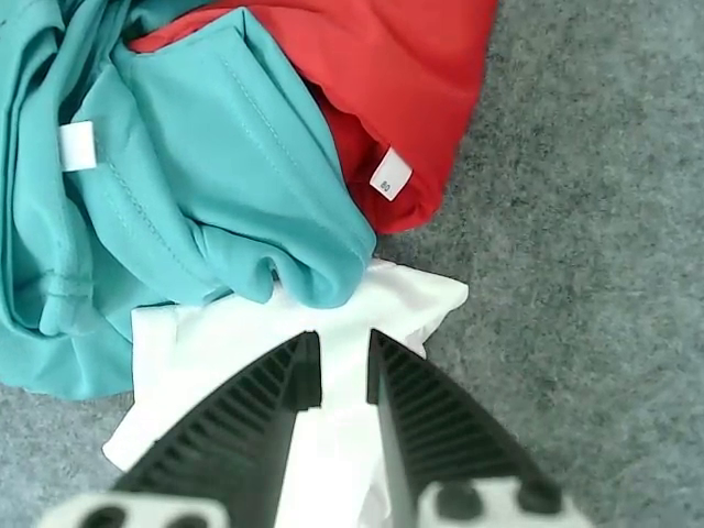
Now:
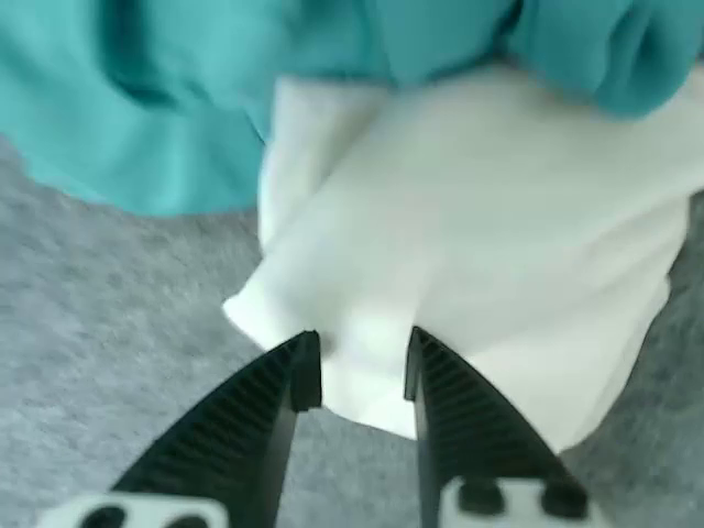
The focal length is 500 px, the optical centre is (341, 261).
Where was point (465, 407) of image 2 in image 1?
on the gripper
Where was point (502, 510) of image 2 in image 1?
on the gripper
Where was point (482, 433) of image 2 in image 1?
on the gripper
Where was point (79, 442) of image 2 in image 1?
out of view
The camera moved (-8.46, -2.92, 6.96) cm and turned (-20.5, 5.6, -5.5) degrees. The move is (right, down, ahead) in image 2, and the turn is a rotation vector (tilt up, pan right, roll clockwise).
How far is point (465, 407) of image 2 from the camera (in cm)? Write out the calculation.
Same point in image 1: it moves with the camera, so can't triangulate
Depth ≈ 9.8 cm
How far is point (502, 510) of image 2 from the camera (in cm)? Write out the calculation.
Same point in image 1: it moves with the camera, so can't triangulate
Depth ≈ 7.2 cm
